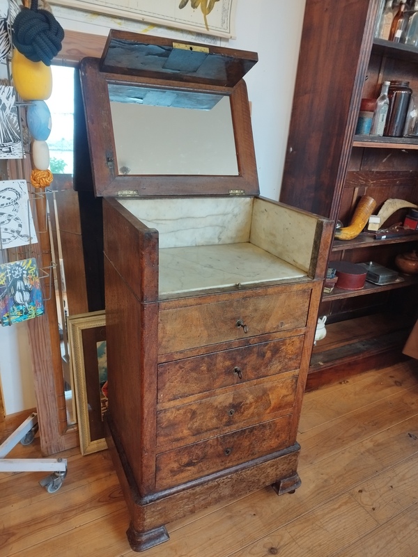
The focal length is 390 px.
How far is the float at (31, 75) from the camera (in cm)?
89.7
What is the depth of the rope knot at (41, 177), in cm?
97.6
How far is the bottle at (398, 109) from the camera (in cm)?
171.3
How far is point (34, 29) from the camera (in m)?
0.821
